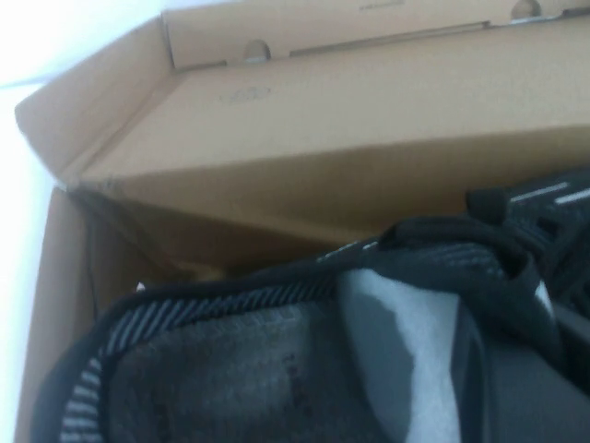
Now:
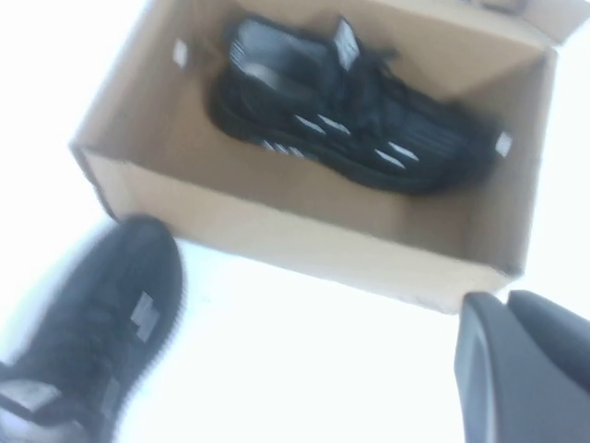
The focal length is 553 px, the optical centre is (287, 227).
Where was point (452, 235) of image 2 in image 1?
out of view
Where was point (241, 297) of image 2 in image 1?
out of view
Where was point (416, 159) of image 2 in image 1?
out of view
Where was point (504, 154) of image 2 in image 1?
out of view
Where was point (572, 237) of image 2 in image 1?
out of view
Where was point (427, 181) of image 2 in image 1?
out of view
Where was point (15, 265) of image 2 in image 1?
out of view
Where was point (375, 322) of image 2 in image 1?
out of view
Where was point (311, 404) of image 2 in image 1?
out of view
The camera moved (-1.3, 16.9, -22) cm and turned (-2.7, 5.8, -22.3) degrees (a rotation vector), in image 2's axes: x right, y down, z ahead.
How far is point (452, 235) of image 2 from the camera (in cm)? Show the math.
Same point in image 1: out of view, so can't triangulate
Depth by eye ≈ 49.5 cm
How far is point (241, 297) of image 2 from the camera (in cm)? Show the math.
Same point in image 1: out of view, so can't triangulate
Depth by eye ≈ 46.8 cm
